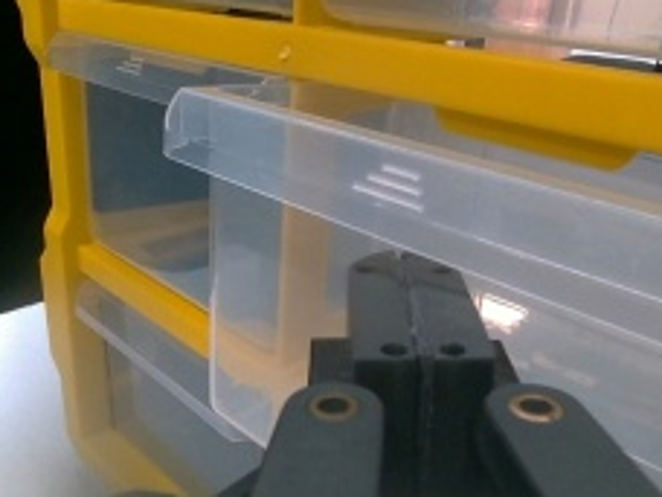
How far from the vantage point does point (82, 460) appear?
295 millimetres

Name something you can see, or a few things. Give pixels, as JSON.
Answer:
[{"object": "clear drawer", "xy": [544, 248]}]

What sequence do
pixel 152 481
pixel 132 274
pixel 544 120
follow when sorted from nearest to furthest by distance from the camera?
pixel 544 120, pixel 132 274, pixel 152 481

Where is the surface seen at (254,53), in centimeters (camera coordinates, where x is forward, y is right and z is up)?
(16.1, -1.9, 4.9)

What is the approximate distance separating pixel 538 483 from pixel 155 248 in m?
0.19

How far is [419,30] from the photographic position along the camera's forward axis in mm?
136

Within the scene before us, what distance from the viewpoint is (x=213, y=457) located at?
0.24m

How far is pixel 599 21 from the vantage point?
112 millimetres

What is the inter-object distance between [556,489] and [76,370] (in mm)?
258

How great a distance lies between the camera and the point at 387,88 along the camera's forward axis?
0.428 feet

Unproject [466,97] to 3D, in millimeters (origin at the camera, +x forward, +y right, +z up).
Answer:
(122, 26, 29)

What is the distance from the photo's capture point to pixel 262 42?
158 mm

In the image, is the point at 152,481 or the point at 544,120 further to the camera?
the point at 152,481

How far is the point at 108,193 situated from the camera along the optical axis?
0.25 m

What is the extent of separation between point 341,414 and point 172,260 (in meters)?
0.16

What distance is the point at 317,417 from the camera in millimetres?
72

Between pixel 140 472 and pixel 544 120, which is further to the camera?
pixel 140 472

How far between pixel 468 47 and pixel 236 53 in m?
0.07
